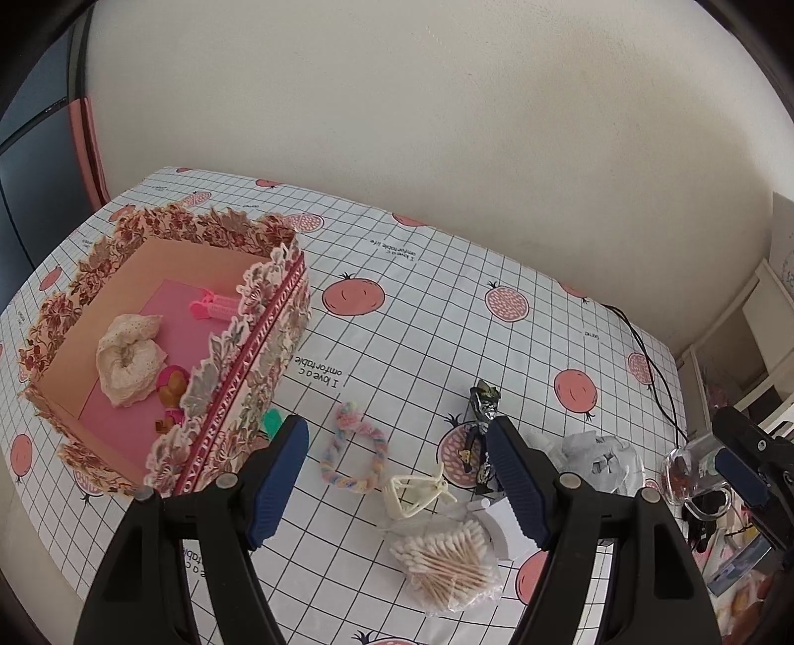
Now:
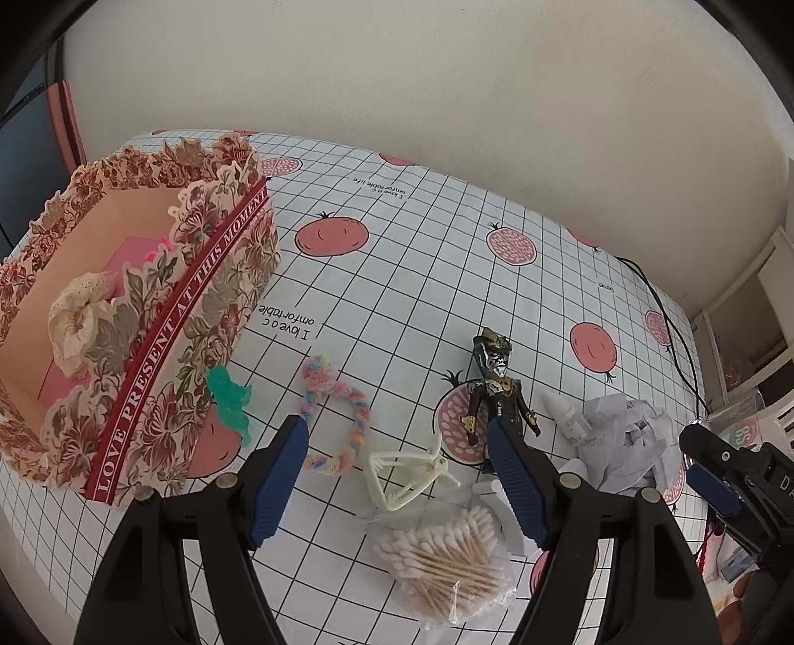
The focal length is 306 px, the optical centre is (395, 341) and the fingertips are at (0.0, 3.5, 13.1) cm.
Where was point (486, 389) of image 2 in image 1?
[479, 429]
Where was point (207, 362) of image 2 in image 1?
[258, 404]
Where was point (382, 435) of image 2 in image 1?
[397, 464]
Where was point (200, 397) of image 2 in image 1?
[251, 432]
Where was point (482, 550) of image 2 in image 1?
[474, 554]
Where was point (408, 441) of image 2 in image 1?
[417, 469]
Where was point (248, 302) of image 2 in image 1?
[287, 355]
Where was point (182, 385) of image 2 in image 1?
[241, 422]
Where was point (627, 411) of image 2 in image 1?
[596, 445]
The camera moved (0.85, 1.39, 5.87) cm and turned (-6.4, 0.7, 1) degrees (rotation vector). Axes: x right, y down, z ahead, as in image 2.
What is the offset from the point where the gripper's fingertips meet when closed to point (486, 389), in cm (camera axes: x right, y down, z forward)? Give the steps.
Match in image 1: (479, 429)
Lens distortion: too large to triangulate
Depth: about 20.2 cm
Right of the camera: about 6.2 cm
Down from the camera: about 3.3 cm
Offset = (right, down, depth) - fingertips = (6.2, 3.3, 20.2) - (0.0, 3.5, 13.1) = (6.2, -0.2, 7.1) cm
Between the fingers? no
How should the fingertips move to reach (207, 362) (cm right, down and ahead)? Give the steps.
Match in image 1: (258, 404)
Lens distortion: too large to triangulate
Depth: about 17.1 cm
Right of the camera: about -12.2 cm
Down from the camera: about 1.3 cm
Offset = (right, down, depth) - fingertips = (-12.2, 1.3, 17.1) - (0.0, 3.5, 13.1) = (-12.2, -2.2, 4.0) cm
Between the fingers? no
